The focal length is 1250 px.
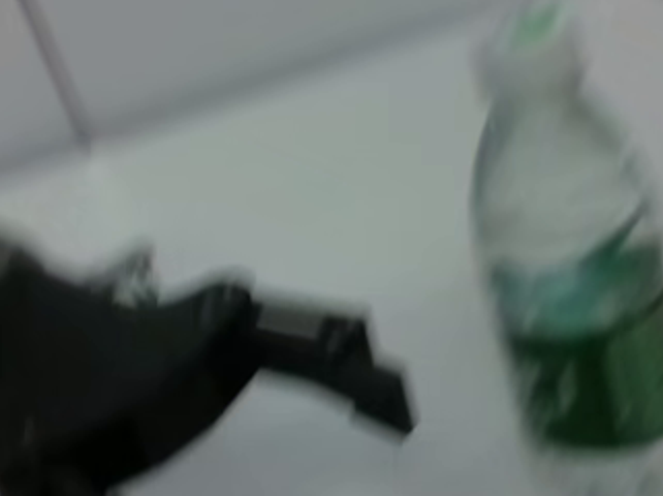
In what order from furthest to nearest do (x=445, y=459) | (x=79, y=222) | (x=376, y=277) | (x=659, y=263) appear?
(x=79, y=222) → (x=376, y=277) → (x=445, y=459) → (x=659, y=263)

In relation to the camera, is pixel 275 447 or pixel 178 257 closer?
pixel 275 447

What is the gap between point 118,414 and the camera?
33.0cm

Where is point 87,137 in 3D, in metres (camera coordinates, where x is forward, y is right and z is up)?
(0.865, -0.167, 0.076)

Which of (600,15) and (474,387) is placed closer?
(474,387)

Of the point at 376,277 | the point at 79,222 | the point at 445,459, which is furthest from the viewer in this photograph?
the point at 79,222

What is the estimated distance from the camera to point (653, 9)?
0.82 meters

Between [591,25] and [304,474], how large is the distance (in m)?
0.45

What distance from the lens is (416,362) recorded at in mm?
537

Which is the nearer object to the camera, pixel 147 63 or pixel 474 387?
pixel 474 387

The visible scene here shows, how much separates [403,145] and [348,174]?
4.1cm

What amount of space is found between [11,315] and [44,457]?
5.6cm

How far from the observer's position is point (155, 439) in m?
0.34

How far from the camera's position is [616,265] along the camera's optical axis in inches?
14.99

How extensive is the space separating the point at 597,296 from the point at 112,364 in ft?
0.49

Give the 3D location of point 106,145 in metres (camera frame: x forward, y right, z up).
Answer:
(0.870, -0.155, 0.071)

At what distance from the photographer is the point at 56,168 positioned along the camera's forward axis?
0.83 meters

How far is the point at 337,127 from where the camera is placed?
0.78 metres

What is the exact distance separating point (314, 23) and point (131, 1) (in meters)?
0.13

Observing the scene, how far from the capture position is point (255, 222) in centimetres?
69.5

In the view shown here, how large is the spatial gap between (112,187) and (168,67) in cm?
11.4

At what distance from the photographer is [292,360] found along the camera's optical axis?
36.0cm

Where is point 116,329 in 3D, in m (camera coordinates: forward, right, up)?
(0.357, -0.061, -0.023)
